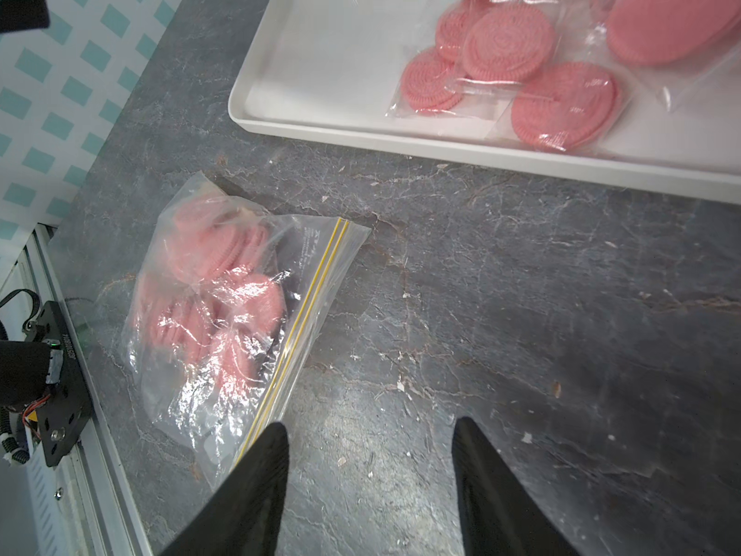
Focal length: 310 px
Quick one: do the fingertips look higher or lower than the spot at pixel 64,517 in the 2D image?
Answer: Higher.
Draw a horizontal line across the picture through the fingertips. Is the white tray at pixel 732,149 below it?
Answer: No.
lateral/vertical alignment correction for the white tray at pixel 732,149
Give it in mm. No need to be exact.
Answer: Right: 155 mm, up: 71 mm.
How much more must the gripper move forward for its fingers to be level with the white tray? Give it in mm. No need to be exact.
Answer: ~77 mm.
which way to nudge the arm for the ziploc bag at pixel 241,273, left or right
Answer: Left.
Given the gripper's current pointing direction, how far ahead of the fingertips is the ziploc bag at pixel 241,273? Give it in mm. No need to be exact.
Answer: ~126 mm.
